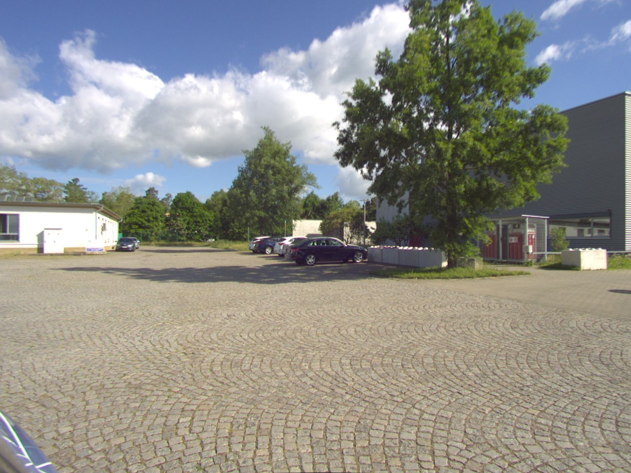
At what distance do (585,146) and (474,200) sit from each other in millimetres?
13334

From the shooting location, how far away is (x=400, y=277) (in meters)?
13.7

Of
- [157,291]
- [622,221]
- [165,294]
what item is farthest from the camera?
[622,221]

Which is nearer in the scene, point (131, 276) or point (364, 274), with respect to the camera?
point (364, 274)

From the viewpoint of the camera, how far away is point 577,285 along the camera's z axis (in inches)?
420

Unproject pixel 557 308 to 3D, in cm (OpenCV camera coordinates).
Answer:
(461, 134, 741)

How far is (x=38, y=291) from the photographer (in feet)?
34.8

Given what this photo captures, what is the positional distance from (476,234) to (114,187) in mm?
81961

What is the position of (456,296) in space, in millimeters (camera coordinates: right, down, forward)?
(3306, 1371, 9152)

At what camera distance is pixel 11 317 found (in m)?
6.98

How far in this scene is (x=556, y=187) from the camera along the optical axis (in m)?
23.5

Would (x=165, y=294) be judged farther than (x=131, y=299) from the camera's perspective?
Yes

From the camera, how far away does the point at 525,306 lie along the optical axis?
7.81 metres

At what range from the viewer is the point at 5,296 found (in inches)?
374

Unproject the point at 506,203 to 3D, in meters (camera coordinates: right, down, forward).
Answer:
(7.18, -1.20, 14.61)

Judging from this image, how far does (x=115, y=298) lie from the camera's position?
902 cm

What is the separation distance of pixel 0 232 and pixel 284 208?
24278 millimetres

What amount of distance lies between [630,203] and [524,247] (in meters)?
7.58

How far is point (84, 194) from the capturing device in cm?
7746

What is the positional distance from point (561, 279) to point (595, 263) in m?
4.96

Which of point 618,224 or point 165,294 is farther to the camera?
point 618,224

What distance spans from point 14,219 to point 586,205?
41.3 m

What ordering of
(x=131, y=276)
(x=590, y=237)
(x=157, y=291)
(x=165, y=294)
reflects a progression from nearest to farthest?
(x=165, y=294), (x=157, y=291), (x=131, y=276), (x=590, y=237)
